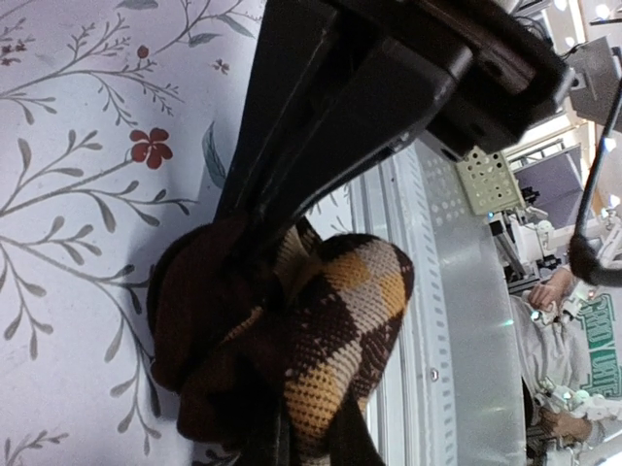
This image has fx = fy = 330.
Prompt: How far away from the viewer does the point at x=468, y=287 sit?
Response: 0.339m.

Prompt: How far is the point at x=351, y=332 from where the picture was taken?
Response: 0.086m.

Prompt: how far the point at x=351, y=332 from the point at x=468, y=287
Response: 0.307m.

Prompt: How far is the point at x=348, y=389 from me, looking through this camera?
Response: 0.078m.

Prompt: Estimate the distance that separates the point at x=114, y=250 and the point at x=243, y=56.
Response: 0.133m.

